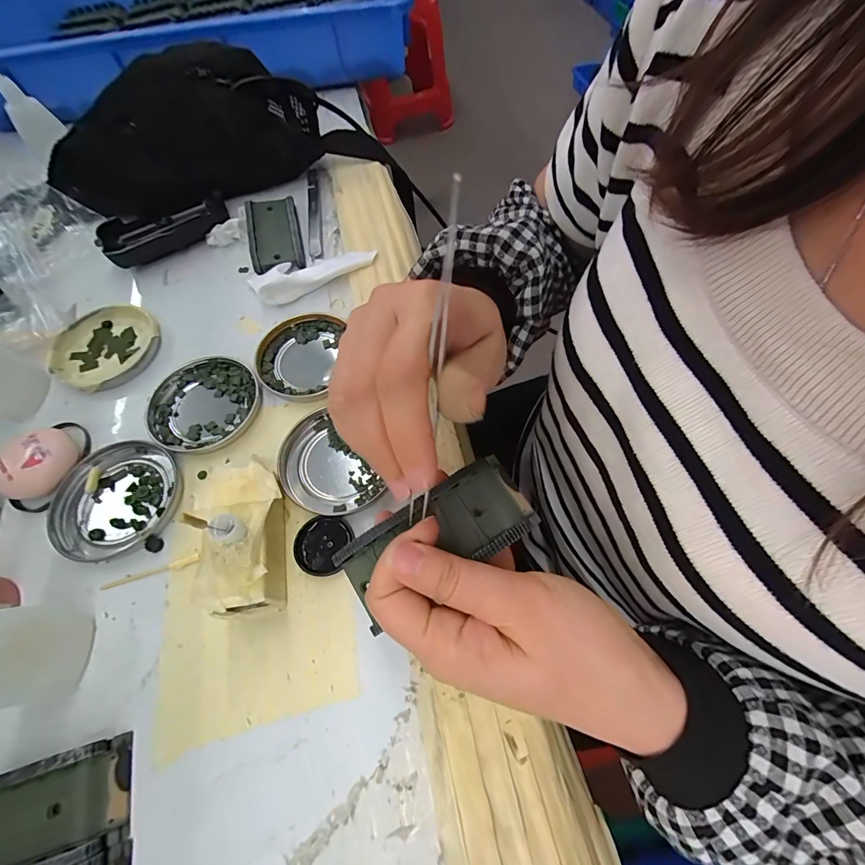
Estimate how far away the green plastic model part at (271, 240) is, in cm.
36.9
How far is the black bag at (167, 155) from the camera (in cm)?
38.2
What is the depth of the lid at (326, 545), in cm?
24.7
